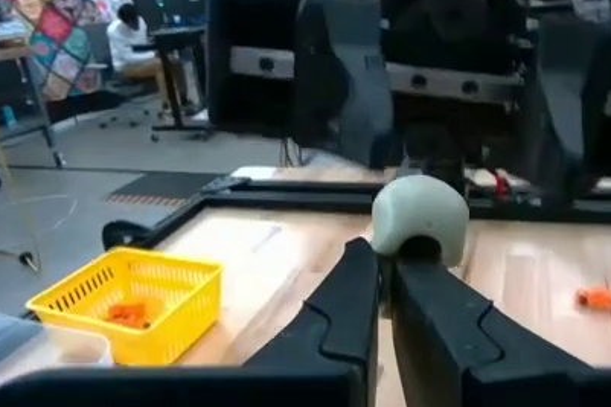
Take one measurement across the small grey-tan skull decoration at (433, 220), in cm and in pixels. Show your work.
Actual size ≈ 2.0 cm
Edges: (372, 209), (467, 226)
Apparent size = √((467 - 372)² + (226 - 209)²) = 97 px
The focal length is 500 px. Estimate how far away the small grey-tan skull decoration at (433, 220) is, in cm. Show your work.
Depth = focal length · actual size / apparent size = 500 · 2.0 / 97 = 10.3 cm
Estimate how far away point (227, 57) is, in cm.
19.1
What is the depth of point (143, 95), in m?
5.808
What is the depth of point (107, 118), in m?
5.797
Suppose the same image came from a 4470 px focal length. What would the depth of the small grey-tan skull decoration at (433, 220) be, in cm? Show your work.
Depth = focal length · actual size / apparent size = 4470 · 2.0 / 97 = 92.2 cm
